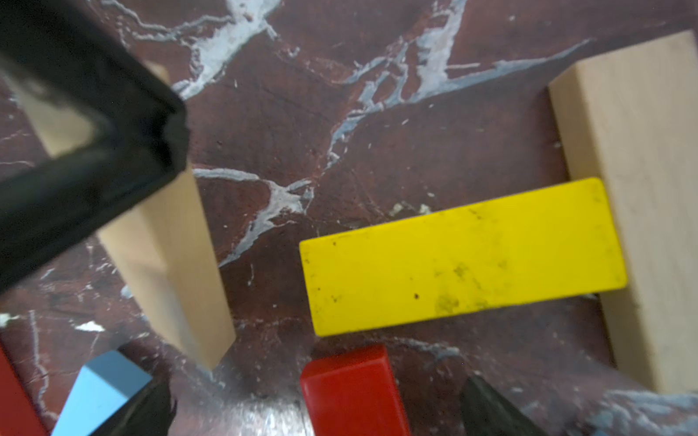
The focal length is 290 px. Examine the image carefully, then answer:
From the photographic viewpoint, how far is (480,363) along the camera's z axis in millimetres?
107

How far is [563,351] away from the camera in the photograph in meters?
0.11

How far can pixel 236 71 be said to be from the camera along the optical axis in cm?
11.6

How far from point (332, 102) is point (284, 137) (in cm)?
2.2

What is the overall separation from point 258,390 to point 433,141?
0.11 m

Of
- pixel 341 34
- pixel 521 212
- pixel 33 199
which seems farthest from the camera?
pixel 341 34

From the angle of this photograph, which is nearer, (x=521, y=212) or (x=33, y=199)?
(x=33, y=199)

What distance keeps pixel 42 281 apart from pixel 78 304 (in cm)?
2.2

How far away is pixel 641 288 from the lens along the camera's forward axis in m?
0.09

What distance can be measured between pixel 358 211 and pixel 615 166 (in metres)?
0.07

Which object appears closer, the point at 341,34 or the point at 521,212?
the point at 521,212

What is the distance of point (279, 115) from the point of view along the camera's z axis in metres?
0.11

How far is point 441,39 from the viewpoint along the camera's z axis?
0.367 feet

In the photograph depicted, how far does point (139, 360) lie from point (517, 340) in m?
0.14

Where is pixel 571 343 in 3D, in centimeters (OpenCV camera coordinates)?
(7.2, 3.8, 10.6)

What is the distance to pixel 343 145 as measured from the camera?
0.11m

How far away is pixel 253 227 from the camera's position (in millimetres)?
113

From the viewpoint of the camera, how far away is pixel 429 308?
0.09m

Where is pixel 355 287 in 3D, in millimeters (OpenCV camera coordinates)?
(2, 21, 95)

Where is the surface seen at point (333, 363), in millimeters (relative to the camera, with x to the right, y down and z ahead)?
(-6, 46, 101)

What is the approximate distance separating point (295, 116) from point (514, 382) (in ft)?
0.38

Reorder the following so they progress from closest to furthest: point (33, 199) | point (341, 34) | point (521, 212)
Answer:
point (33, 199), point (521, 212), point (341, 34)

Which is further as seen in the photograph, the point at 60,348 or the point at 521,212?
the point at 60,348
